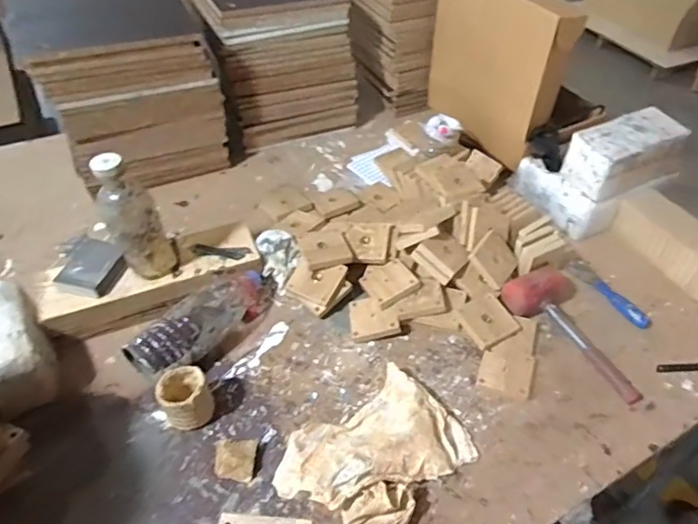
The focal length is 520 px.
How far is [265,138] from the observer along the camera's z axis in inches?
48.05

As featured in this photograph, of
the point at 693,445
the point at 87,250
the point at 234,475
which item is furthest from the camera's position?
the point at 693,445

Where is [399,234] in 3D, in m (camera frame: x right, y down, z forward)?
(0.098, -0.051, 0.979)

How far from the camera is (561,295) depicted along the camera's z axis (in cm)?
91.1

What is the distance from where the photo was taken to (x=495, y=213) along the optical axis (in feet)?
3.06

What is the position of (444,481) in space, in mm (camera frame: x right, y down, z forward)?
(132, 299, 687)

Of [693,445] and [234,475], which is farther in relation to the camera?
[693,445]

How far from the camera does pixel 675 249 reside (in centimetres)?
94.8

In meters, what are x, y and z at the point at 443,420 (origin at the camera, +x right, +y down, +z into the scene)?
(0.138, 0.229, 0.729)

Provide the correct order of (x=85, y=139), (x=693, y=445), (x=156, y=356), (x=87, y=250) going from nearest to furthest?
(x=156, y=356)
(x=87, y=250)
(x=85, y=139)
(x=693, y=445)

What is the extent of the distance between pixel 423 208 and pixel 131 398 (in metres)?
0.62

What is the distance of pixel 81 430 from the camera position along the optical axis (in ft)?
2.65

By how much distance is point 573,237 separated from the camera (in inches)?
40.19

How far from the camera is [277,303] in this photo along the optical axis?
3.073ft

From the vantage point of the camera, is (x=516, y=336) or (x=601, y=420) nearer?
(x=601, y=420)

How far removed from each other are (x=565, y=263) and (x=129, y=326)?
2.642ft

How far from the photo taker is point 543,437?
2.373 feet

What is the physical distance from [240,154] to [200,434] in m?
0.65

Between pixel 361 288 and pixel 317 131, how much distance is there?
48.6cm

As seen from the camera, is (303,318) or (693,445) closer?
(303,318)

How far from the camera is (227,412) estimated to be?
2.621 feet

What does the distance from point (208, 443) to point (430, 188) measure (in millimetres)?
627

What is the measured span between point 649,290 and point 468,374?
1.370 feet
